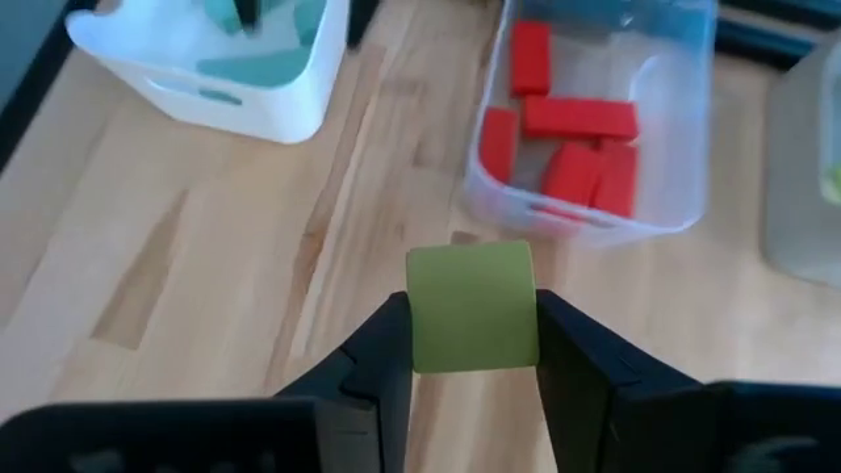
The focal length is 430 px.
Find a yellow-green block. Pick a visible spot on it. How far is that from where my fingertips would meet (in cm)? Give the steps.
Where the fingertips would meet: at (470, 310), depth ≈ 10.9 cm
Yellow-green block: at (468, 280), depth ≈ 10.1 cm
Forward = object depth - fingertip depth = 10.1 - 10.9 = -0.8 cm
Right of the fingertips ≈ -0.1 cm
Down from the fingertips ≈ -0.8 cm
Total distance = sqrt(forward^2 + right^2 + down^2) = sqrt((-0.8)^2 + (-0.1)^2 + (-0.8)^2) = 1.1 cm
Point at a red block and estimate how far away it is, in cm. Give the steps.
Position in the image: (532, 32)
Opposite edges: (511, 59), (549, 59)
Span in the image = 549 - 511 = 38 px
Actual span ≈ 3.1 cm
Distance = focal length * actual span / span in the image = 430 * 3.1 / 38 = 35.1 cm
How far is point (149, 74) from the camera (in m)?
0.25
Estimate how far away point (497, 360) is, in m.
0.10
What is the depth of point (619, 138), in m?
0.33
